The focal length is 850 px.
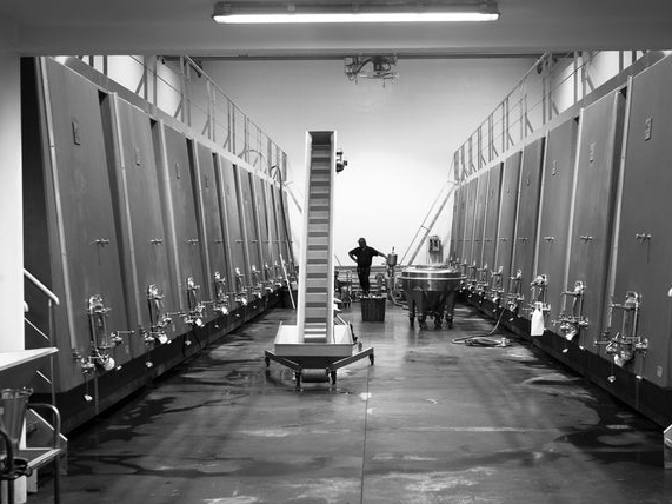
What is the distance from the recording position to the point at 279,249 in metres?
22.1

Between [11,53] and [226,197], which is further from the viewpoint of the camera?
[226,197]

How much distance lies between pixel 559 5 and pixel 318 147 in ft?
26.8

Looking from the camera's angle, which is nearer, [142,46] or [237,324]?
[142,46]

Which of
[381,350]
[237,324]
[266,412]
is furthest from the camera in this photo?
[237,324]

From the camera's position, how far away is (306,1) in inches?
201

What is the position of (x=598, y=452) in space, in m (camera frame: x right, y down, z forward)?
(2.00, 1.53, 6.44)

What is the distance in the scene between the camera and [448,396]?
8.99 metres

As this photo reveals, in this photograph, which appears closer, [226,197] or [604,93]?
[604,93]

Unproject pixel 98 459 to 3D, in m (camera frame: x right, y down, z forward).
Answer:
(-1.77, 1.55, 6.41)

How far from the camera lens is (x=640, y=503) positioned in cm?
512

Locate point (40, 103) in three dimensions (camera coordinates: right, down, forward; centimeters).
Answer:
(-217, -109, 636)

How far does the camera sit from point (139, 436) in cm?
725

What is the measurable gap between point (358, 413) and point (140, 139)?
3.68 metres

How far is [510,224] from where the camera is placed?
14.0 meters

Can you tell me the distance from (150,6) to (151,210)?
439 cm

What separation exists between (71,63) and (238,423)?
3.42 meters

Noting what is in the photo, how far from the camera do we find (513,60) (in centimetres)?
2472

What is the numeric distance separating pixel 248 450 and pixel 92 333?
64.4 inches

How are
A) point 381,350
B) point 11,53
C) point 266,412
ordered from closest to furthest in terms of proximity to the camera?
point 11,53, point 266,412, point 381,350

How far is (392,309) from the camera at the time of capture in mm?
20374

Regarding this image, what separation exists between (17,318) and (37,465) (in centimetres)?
180

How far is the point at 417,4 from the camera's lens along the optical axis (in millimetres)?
5058
